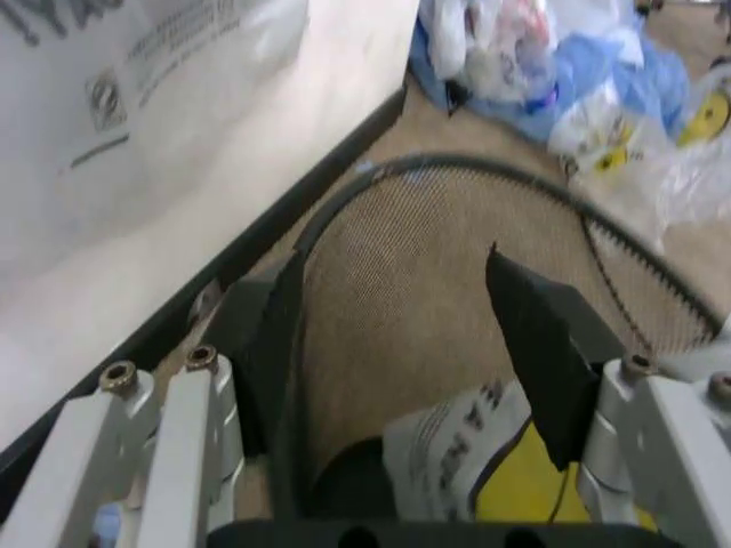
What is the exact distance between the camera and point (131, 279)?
0.336 metres

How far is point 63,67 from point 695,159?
2.826 feet

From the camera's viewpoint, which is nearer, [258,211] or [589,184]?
[258,211]

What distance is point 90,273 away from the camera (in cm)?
29.6

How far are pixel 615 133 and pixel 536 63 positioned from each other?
0.650ft

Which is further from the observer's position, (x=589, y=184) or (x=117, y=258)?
(x=589, y=184)

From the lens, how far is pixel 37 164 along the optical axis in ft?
0.570

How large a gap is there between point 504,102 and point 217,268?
2.214 ft

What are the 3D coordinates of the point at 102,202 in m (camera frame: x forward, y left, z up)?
(0.209, 0.150, 0.032)

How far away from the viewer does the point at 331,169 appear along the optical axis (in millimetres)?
603

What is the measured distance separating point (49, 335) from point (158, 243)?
99 mm

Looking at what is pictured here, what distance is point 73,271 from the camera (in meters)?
0.281

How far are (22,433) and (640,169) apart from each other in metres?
0.916

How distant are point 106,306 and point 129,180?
0.482ft

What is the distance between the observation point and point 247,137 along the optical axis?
404 mm

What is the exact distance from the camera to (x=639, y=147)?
702 millimetres

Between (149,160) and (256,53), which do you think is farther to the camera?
(256,53)

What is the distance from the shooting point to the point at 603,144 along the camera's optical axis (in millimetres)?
762

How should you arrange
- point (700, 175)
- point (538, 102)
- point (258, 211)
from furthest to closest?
1. point (538, 102)
2. point (700, 175)
3. point (258, 211)

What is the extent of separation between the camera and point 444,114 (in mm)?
832

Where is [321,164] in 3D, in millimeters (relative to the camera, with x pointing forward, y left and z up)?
(573, 66, 129)

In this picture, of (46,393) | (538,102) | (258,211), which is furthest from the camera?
(538,102)

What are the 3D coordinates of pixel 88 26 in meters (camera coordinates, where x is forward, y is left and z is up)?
(0.174, 0.131, 0.089)
